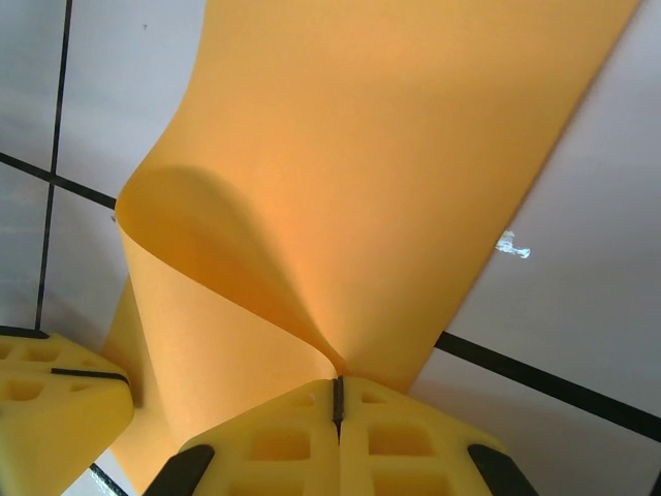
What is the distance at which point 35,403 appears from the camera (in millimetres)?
111

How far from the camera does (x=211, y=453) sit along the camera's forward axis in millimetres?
62

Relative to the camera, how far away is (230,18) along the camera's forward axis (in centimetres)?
10.8

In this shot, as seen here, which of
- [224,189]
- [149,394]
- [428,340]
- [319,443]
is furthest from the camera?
[149,394]

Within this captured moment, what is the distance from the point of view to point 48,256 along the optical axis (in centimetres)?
16.3

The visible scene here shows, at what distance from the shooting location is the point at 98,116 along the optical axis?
0.140 meters

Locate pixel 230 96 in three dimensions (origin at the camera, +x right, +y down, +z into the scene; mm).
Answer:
(-27, -42, 110)

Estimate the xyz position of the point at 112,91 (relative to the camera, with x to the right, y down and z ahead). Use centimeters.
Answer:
(-7.3, -5.4, 13.6)

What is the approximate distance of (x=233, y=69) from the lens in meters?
0.109

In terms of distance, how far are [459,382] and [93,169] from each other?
13.8 cm

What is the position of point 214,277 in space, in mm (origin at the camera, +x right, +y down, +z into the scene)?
(-33, 7, 115)

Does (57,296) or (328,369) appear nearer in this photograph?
(328,369)

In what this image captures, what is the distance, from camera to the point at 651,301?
0.067 meters

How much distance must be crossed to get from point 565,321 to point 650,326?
1.2cm

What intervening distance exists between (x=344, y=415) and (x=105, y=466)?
0.126 m

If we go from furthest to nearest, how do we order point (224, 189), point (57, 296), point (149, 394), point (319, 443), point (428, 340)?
point (57, 296)
point (149, 394)
point (224, 189)
point (428, 340)
point (319, 443)

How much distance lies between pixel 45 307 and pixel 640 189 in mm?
198

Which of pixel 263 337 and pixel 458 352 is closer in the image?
pixel 458 352

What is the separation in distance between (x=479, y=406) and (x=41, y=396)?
117 millimetres

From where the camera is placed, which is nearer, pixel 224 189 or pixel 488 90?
pixel 488 90

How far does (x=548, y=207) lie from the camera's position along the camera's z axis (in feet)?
0.243

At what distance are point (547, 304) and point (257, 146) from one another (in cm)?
7.6

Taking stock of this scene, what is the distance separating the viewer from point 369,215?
0.091 m
